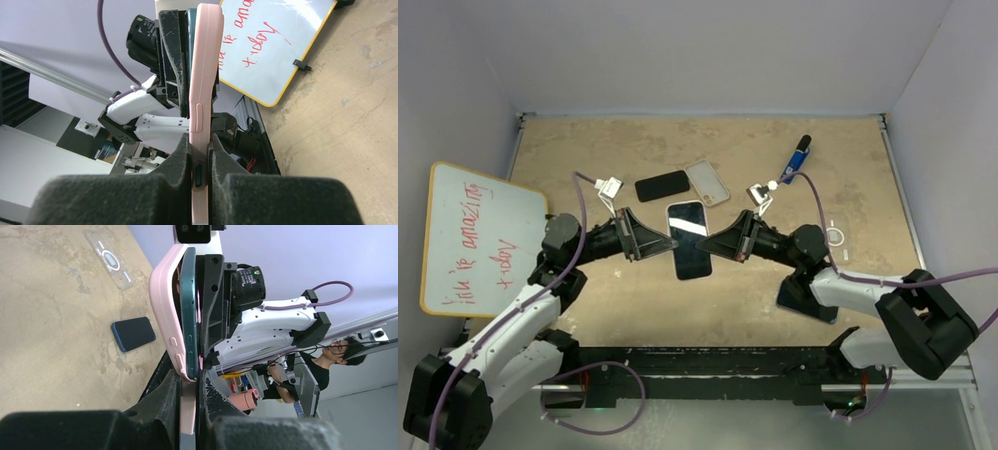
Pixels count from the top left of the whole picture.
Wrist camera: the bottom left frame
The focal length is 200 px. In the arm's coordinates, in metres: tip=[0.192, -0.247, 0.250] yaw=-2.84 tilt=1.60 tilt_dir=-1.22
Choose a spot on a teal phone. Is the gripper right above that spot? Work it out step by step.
Teal phone: pixel (188, 309)
Spot straight below the gripper: (14, 437)
Offset right in the picture: about -0.053 m (measured in the arm's xy plane; from this camera angle, the point appears right of the landing spot)
Offset up in the picture: about -0.006 m (measured in the arm's xy plane; from this camera angle, the point appears above the landing spot)
Picture right, in the arm's axes = (cos(yaw), sin(yaw)) = (cos(-2.84), sin(-2.84)) = (-0.955, -0.297)
Picture up, in the arm's axes = (-sin(yaw), cos(yaw)) = (0.297, -0.955)
Move = offset right * picture right + offset up * picture up = -0.053 * (-0.955, -0.297) + (-0.006) * (0.297, -0.955) = (0.049, 0.021) m
Target = tip + move = (0.192, -0.247) + (0.049, 0.021) = (0.241, -0.226) m
Length of the move = sqrt(0.049^2 + 0.021^2) = 0.053 m
Lined up (within 0.02 m)? 0.053 >= 0.02, so no
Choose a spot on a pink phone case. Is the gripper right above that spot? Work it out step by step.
Pink phone case: pixel (164, 305)
Spot straight below the gripper: (14, 437)
Offset right in the picture: about -0.062 m (measured in the arm's xy plane; from this camera angle, the point appears right of the landing spot)
Offset up in the picture: about -0.008 m (measured in the arm's xy plane; from this camera angle, the point appears above the landing spot)
Picture right, in the arm's axes = (cos(yaw), sin(yaw)) = (cos(-2.84), sin(-2.84)) = (-0.955, -0.297)
Picture up, in the arm's axes = (-sin(yaw), cos(yaw)) = (0.297, -0.955)
Move = offset right * picture right + offset up * picture up = -0.062 * (-0.955, -0.297) + (-0.008) * (0.297, -0.955) = (0.057, 0.026) m
Target = tip + move = (0.192, -0.247) + (0.057, 0.026) = (0.249, -0.221) m
Length of the move = sqrt(0.057^2 + 0.026^2) = 0.063 m
Lined up (within 0.02 m)? 0.063 >= 0.02, so no
